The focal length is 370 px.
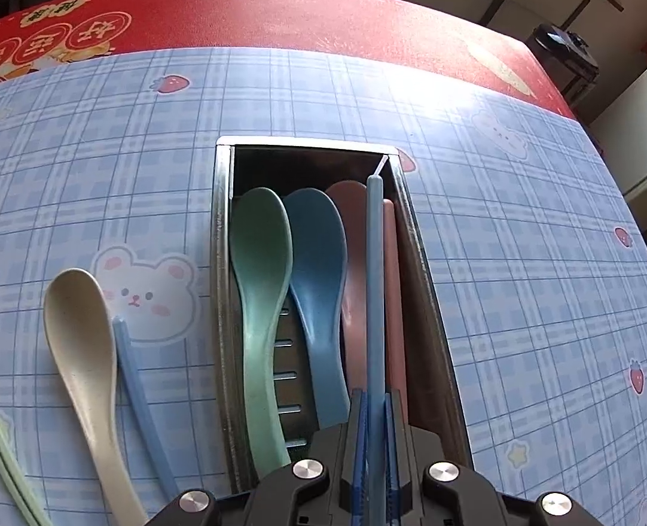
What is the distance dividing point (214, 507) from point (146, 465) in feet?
0.317

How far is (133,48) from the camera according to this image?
0.257m

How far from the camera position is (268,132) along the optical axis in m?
0.235

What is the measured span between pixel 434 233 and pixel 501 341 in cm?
8.0

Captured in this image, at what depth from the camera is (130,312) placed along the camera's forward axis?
163mm

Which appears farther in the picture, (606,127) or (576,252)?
(606,127)

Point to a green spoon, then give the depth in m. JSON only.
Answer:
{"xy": [258, 265], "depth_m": 0.169}

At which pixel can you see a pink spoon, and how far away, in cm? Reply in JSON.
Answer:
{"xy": [353, 206], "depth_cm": 18.6}

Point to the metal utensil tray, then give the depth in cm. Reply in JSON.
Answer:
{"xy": [225, 265], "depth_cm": 14.3}

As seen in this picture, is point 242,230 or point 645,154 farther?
point 645,154

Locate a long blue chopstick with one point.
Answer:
(374, 277)

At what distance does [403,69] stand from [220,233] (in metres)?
0.268

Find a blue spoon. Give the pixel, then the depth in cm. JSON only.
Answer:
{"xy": [317, 265], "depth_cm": 17.9}

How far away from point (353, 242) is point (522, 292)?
12.9 centimetres

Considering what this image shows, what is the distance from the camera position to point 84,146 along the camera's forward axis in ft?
0.658

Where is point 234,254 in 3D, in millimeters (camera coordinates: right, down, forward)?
(-43, -5, 173)

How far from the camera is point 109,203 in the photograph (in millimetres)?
187

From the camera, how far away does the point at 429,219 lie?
23.0cm

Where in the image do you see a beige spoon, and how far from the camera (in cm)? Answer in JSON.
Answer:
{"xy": [78, 337], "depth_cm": 13.9}

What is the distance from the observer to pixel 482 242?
0.233 metres

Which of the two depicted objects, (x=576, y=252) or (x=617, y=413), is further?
(x=576, y=252)

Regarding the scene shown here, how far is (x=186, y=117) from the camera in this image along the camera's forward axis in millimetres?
228

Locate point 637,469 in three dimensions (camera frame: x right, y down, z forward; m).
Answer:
(0.244, 0.158, 0.175)
